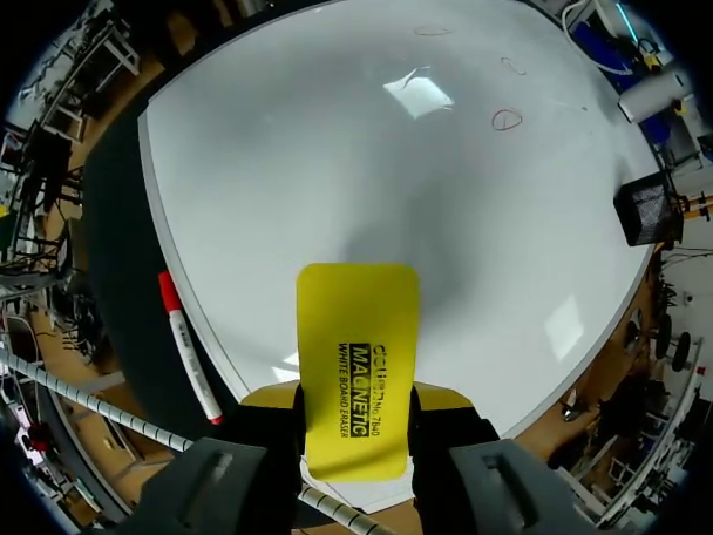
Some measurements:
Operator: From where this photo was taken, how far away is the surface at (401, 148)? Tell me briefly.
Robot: The camera is 18.3 cm from the surface at (401, 148).
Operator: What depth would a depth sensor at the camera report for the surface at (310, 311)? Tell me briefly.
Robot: I'd estimate 8.5 cm.
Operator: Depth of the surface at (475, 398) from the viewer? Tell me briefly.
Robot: It's about 16.9 cm away.
